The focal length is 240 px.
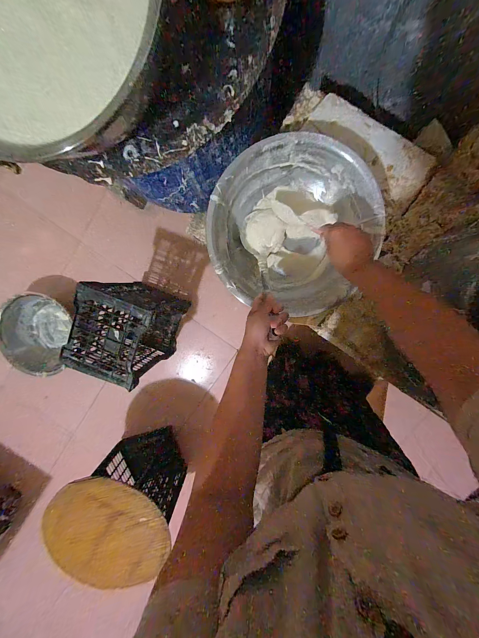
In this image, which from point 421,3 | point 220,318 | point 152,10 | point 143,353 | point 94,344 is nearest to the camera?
point 152,10

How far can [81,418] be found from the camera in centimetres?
133.1

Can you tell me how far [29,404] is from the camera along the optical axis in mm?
1250

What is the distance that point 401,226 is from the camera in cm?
60.7

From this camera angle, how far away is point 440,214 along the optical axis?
22.74 inches

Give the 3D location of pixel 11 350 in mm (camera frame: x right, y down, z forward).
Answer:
(-1137, 159, 1202)

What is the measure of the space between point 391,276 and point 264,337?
400 mm

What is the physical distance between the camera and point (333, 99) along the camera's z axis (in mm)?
560

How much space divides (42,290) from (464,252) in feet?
5.452

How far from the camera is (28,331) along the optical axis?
1268mm

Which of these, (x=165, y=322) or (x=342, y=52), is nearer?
(x=342, y=52)

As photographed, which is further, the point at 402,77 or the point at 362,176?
the point at 402,77

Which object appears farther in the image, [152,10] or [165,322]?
[165,322]

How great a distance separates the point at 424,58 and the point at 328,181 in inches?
13.52

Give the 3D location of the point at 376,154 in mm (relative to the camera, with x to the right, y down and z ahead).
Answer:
(325, -390, 573)

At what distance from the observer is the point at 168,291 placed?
1.246 metres

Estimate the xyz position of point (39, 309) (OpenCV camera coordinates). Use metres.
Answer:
(-1.038, -0.052, 1.256)

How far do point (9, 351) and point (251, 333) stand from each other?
4.563 feet

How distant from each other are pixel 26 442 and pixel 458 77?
198.8 cm

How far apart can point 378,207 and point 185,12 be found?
455 mm

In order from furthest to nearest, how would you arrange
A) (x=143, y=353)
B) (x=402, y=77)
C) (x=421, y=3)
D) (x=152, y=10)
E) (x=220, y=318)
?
1. (x=220, y=318)
2. (x=143, y=353)
3. (x=402, y=77)
4. (x=421, y=3)
5. (x=152, y=10)

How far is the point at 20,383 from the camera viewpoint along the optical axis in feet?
3.754

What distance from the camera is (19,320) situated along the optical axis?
121.2cm
